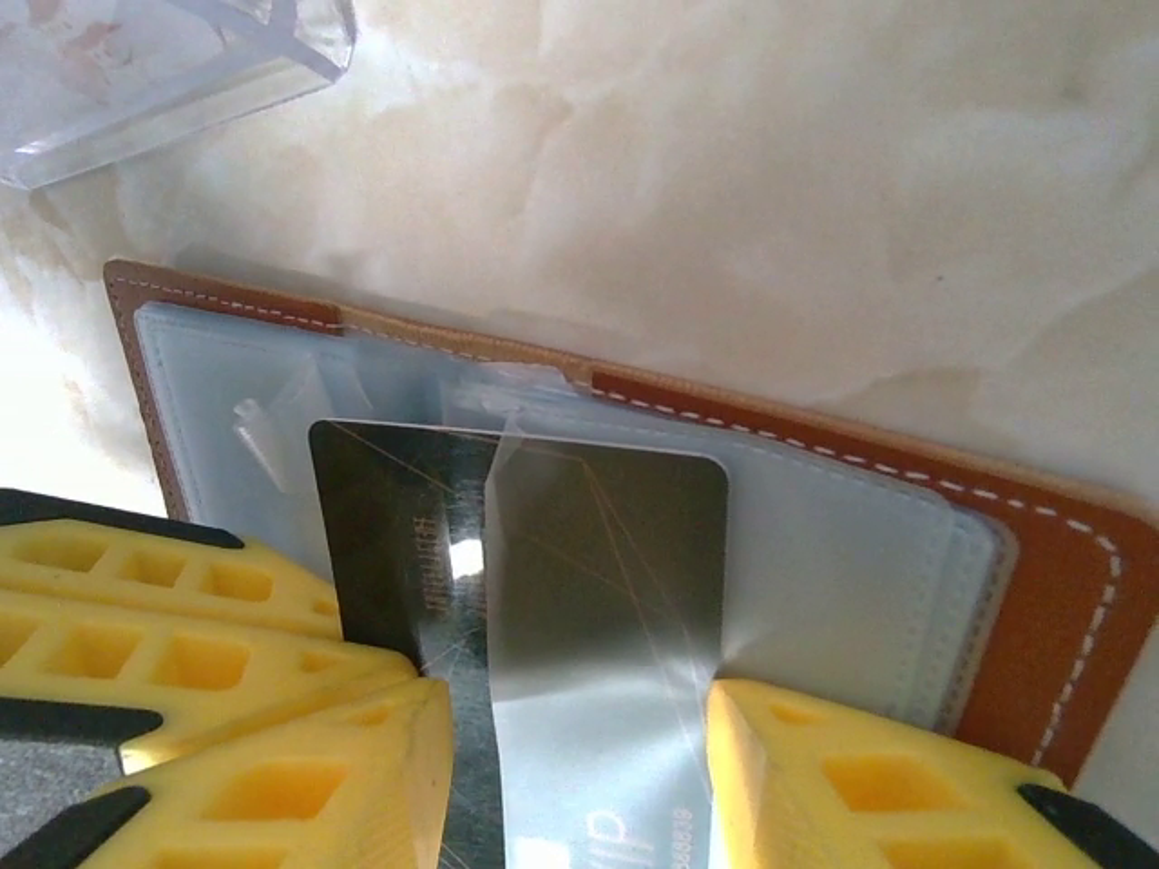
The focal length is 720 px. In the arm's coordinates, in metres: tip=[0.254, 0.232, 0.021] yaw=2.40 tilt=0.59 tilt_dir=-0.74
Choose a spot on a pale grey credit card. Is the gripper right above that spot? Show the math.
Pale grey credit card: pixel (576, 656)
Going straight down, the gripper lands at: (604, 688)
Offset right in the image ≈ -0.003 m
Offset up in the image ≈ 0.004 m
Image right, in the arm's axes = (cos(yaw), sin(yaw)) = (cos(2.40), sin(2.40)) = (-0.737, 0.675)
Image up, in the arm's axes = (-sin(yaw), cos(yaw)) = (-0.675, -0.737)
Move = offset right × image right + offset up × image up = -0.003 × (-0.737, 0.675) + 0.004 × (-0.675, -0.737) = (0.000, -0.005) m
New position = tip + move = (0.254, 0.232) + (0.000, -0.005) = (0.254, 0.227) m
Length of the move = √(0.000² + (-0.005)²) = 0.005 m
Lined up (within 0.02 m)? 0.005 < 0.02, so yes
